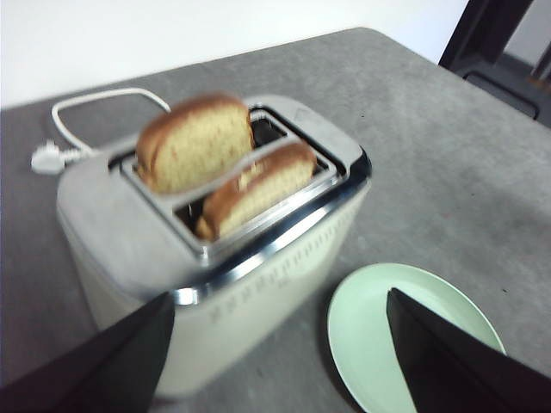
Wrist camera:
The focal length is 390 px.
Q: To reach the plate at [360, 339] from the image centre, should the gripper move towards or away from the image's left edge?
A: Away from
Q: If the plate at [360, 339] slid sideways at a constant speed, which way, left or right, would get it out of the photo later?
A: Left
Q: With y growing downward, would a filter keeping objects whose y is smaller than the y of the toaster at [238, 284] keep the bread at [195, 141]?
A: Yes
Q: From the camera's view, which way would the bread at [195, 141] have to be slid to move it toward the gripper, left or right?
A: Right
